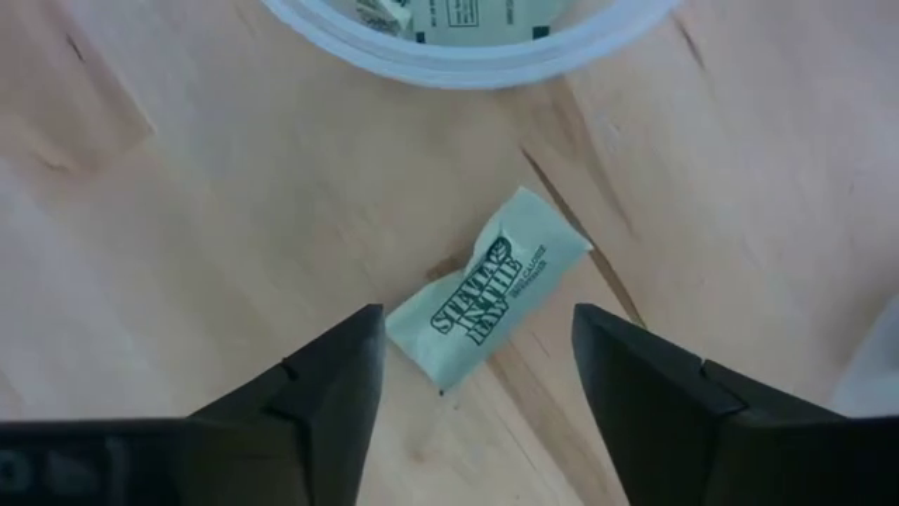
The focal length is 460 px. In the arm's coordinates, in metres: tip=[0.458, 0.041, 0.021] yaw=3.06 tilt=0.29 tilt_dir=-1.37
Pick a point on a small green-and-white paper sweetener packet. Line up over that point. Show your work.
Small green-and-white paper sweetener packet: pixel (460, 316)
Where the gripper would land: (490, 308)
Gap right in the picture ≈ -0.009 m
Gap up in the picture ≈ -0.003 m
Picture right, in the arm's axes = (cos(yaw), sin(yaw)) = (cos(3.06), sin(3.06)) = (-0.997, 0.082)
Picture up, in the arm's axes = (-sin(yaw), cos(yaw)) = (-0.082, -0.997)
Move = gap right · picture right + gap up · picture up = -0.009 · (-0.997, 0.082) + (-0.003) · (-0.082, -0.997) = (0.009, 0.002) m
New position = tip + move = (0.458, 0.041) + (0.009, 0.002) = (0.467, 0.043) m
Length of the move = √(0.009² + 0.002²) = 0.009 m
Lined up to begin with (within 0.02 m)? 0.009 < 0.02, so yes
